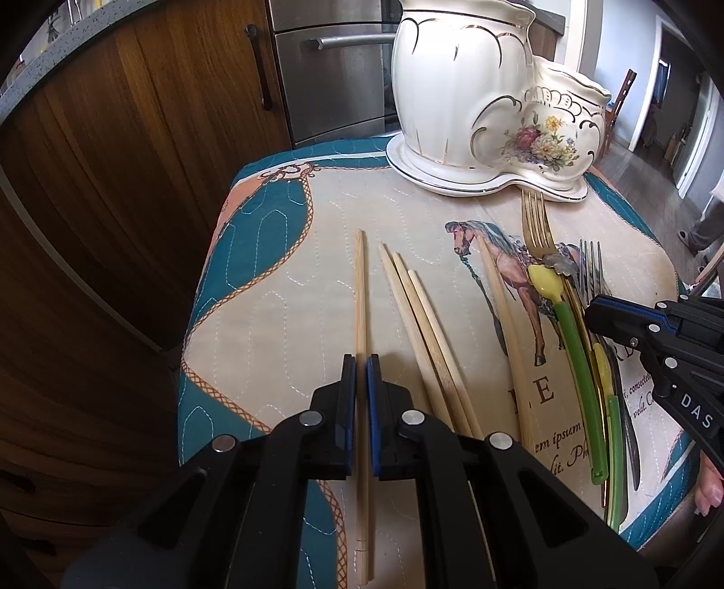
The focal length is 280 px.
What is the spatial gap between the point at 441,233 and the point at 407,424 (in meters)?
0.129

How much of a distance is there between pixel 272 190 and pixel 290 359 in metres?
0.136

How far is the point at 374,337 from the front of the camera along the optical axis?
13.4 centimetres

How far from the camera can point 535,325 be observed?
0.130 m

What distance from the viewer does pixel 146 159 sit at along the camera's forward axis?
0.281m

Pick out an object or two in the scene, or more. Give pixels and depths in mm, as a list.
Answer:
- steel appliance [335, 68]: 347 mm
- quilted mat [281, 281]: 154 mm
- wooden chopstick [360, 290]: 149 mm

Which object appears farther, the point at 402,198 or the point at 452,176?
the point at 402,198

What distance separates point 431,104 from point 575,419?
0.609 feet

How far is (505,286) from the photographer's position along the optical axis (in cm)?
14.6

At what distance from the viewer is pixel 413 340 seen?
131 millimetres

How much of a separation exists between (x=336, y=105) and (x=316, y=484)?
519mm

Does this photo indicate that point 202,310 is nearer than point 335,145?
Yes

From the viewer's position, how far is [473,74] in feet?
0.324

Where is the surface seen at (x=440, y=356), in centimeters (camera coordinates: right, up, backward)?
(3.8, -2.8, -12.5)

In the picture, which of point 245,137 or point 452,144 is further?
point 245,137

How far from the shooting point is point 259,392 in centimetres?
11.9

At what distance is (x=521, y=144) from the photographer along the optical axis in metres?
0.140

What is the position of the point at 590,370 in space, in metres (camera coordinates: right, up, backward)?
(0.126, -0.040, -0.108)
